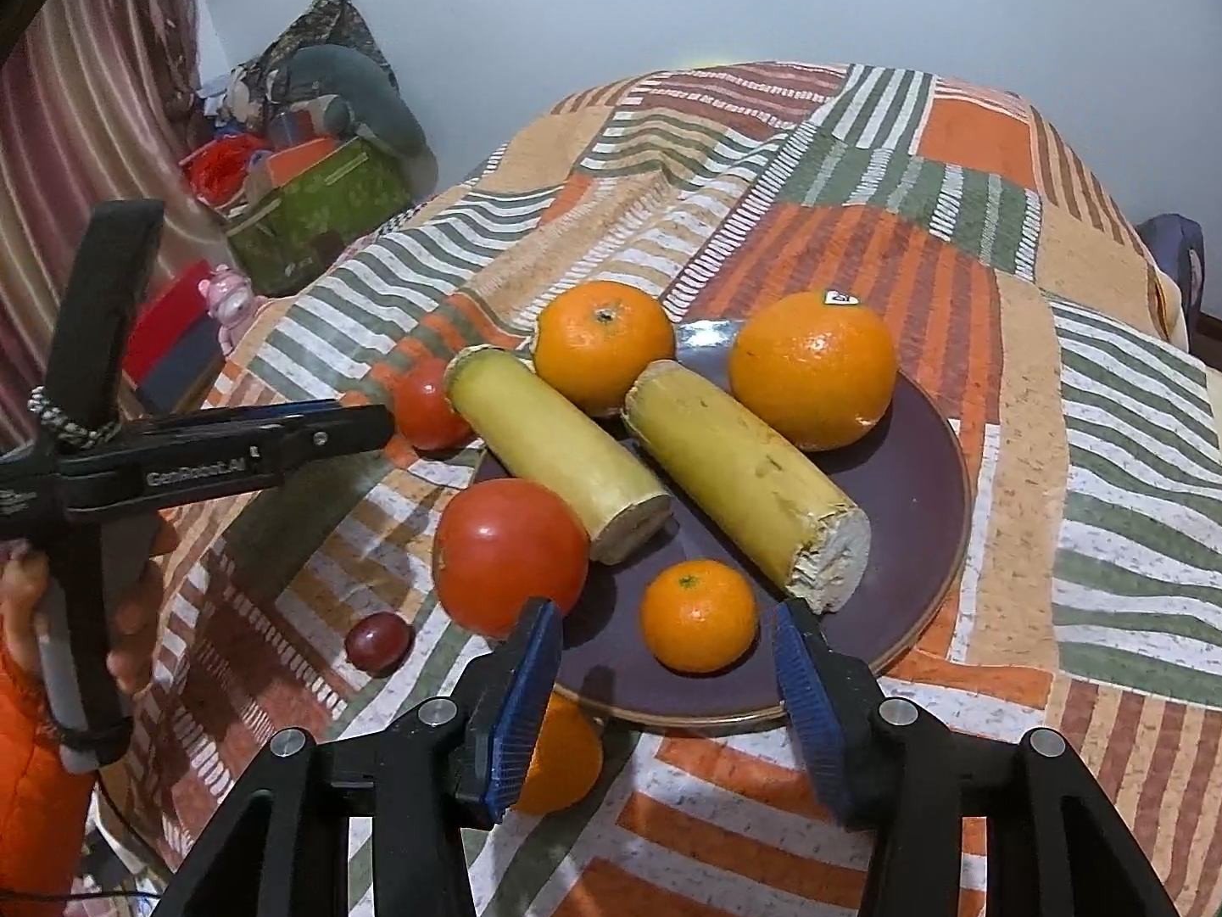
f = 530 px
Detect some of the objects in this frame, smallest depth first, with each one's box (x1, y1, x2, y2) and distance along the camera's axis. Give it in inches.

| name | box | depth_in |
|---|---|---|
| large orange fruit | [515, 694, 603, 815] | 4.8 |
| red tomato | [432, 478, 589, 639] | 5.4 |
| small orange mandarin | [639, 560, 758, 674] | 5.5 |
| yellow-green sugarcane piece | [622, 360, 870, 613] | 5.7 |
| dark red grape | [344, 612, 413, 676] | 6.5 |
| large orange fruit | [729, 291, 897, 451] | 6.7 |
| dark purple plate | [558, 322, 971, 735] | 7.1 |
| yellow-green sugarcane piece | [444, 346, 672, 565] | 7.3 |
| large orange fruit | [533, 281, 676, 417] | 8.0 |
| red tomato | [393, 357, 471, 451] | 9.3 |
| green fabric box | [226, 138, 411, 296] | 40.6 |

